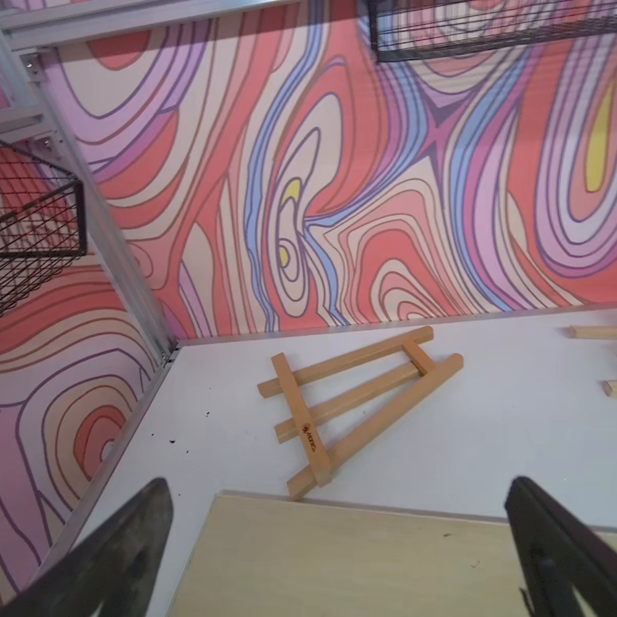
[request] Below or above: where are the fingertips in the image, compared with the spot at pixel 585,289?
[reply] Below.
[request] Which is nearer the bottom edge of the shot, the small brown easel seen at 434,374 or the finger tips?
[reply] The finger tips.
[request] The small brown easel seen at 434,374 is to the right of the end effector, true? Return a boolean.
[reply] True
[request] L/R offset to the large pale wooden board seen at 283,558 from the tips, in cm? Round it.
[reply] Left: 6 centimetres.
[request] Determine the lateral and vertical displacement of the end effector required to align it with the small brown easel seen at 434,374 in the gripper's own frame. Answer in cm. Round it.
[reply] Right: 13 centimetres / down: 20 centimetres.
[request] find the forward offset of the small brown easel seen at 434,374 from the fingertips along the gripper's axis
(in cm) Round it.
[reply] Approximately 31 centimetres.
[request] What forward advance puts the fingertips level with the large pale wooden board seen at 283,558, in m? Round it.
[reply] Approximately 0.14 metres.
